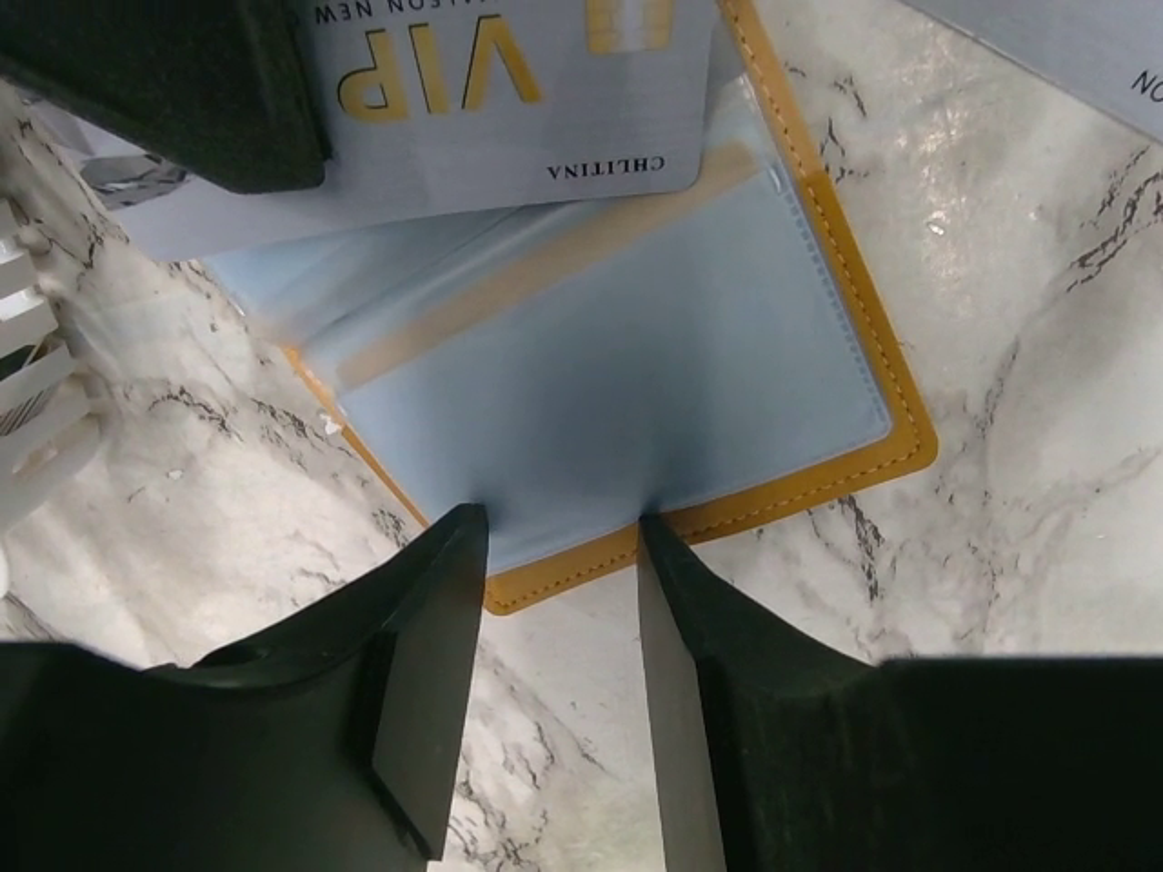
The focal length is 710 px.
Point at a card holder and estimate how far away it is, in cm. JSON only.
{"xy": [680, 355], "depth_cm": 12.9}
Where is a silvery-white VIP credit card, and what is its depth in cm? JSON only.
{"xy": [1096, 46], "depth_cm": 10.1}
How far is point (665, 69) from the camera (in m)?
0.098
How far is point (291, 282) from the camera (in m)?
0.129
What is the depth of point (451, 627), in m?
0.113
